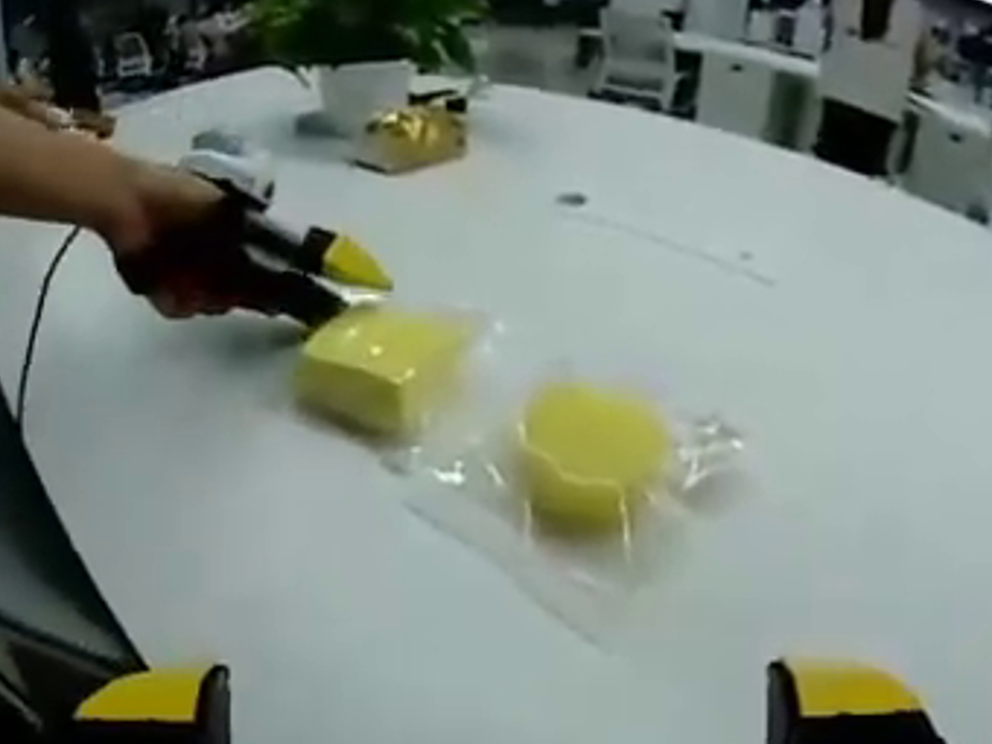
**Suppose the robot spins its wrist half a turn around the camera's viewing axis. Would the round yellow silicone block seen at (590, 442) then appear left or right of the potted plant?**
Left.

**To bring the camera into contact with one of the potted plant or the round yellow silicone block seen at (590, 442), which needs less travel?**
The round yellow silicone block.

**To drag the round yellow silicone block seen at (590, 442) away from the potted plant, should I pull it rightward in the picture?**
Yes.

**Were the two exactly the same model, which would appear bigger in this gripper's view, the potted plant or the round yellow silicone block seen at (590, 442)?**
The round yellow silicone block.

